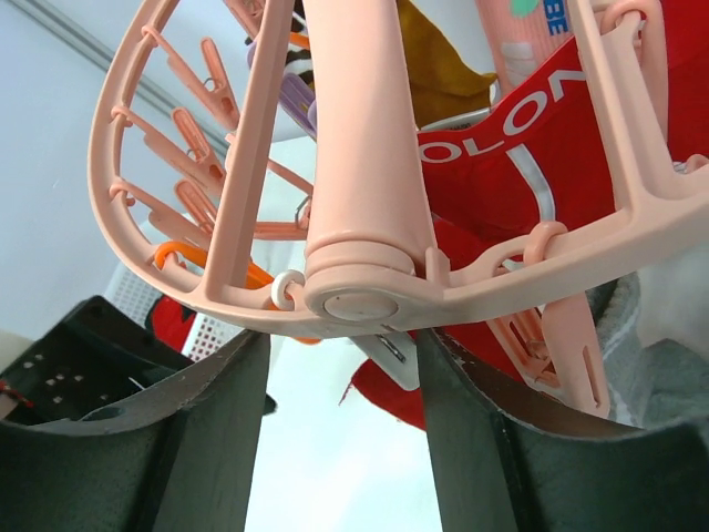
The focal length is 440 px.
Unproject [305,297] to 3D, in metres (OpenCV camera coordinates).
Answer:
(-0.012, 0.007, 0.109)

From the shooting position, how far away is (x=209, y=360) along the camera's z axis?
0.341ft

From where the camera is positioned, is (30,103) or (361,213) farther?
(30,103)

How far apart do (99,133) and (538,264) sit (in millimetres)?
169

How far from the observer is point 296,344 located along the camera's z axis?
59.0 centimetres

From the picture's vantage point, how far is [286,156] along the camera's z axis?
801mm

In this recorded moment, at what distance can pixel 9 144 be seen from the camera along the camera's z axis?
69.3 cm

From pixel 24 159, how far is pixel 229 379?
0.828 meters

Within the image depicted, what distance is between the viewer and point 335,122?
5.00 inches

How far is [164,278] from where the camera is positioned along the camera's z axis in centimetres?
13.8

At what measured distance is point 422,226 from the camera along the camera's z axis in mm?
120

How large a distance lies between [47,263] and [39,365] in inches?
25.51

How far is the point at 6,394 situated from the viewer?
8.39 inches

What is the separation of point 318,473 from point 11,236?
2.089 ft

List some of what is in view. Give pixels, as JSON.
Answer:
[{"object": "hanger", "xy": [355, 166]}]

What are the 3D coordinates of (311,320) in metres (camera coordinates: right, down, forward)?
(-0.011, 0.014, 0.118)

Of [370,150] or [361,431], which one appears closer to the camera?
[370,150]

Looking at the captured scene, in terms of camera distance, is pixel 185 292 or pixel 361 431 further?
pixel 361 431
